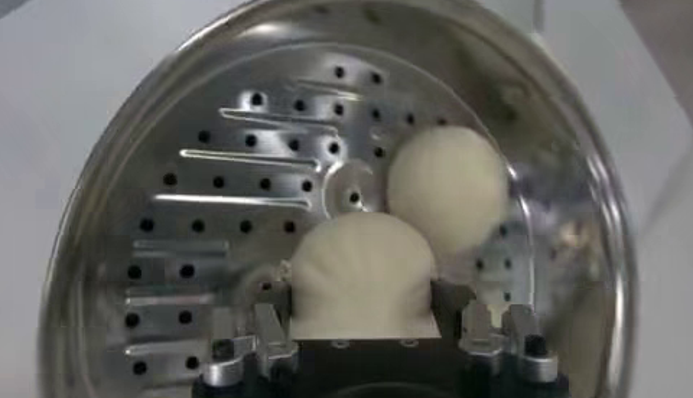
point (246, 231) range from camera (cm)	25.9
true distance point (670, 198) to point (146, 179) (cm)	66.1
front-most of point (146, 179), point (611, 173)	point (146, 179)
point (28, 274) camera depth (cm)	33.7
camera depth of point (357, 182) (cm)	28.7
